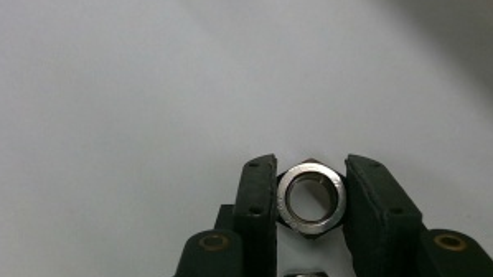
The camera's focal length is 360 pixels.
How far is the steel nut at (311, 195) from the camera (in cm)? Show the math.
Physical size ≈ 2.1 cm
Edge pixels: (311, 160), (311, 238)
Size in the image = 238 - 160 = 78 px
Depth = focal length · physical size / size in the image = 360 · 2.1 / 78 = 9.7 cm
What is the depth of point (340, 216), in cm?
9.7
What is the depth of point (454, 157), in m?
0.13
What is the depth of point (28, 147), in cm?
13.8
